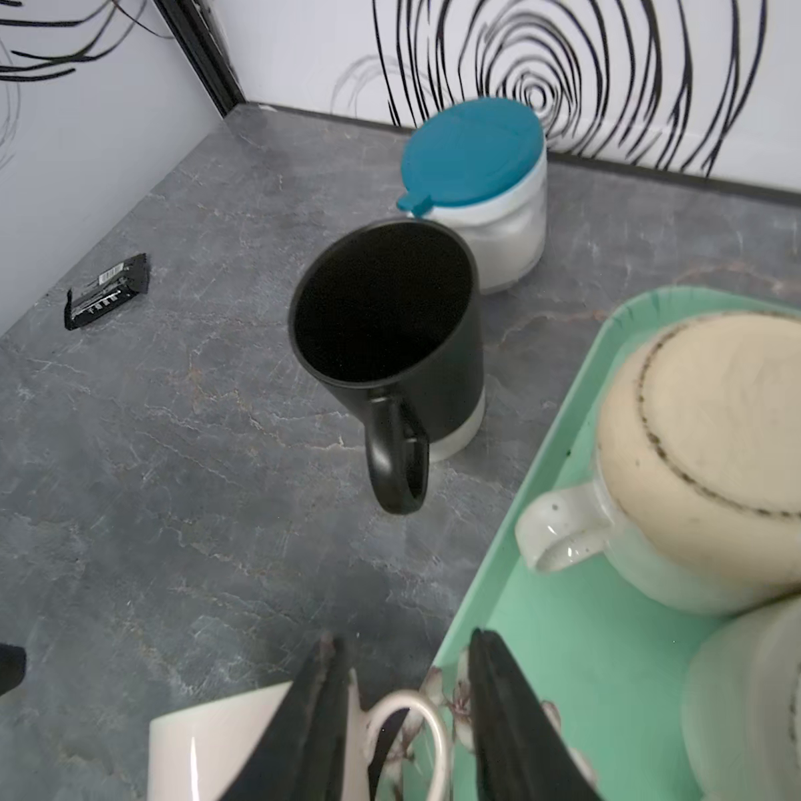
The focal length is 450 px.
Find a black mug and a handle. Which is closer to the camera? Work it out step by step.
Black mug: pixel (384, 310), depth ≈ 24.2 cm
Handle: pixel (397, 452), depth ≈ 17.8 cm
Compare the depths: 17.8 < 24.2
Answer: handle
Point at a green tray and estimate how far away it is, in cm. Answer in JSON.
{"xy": [602, 646], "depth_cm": 19.6}
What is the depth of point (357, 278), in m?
0.227
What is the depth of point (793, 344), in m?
0.140
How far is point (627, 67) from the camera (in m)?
0.321
